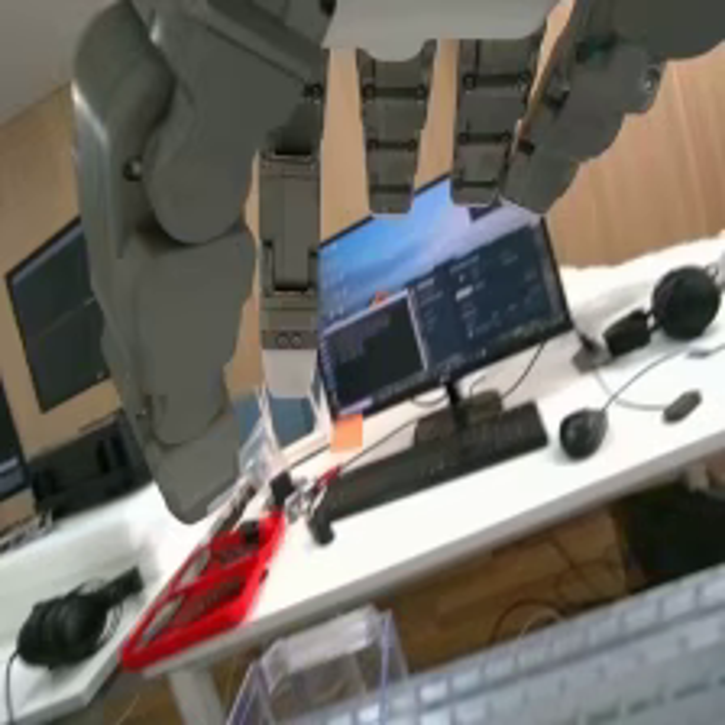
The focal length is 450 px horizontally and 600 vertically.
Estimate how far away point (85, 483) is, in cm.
106.3
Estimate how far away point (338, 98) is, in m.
2.706
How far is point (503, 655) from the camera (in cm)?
32.0
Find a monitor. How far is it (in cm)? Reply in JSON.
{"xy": [59, 315], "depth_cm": 122.1}
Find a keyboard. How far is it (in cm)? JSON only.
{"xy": [516, 432], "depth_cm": 78.1}
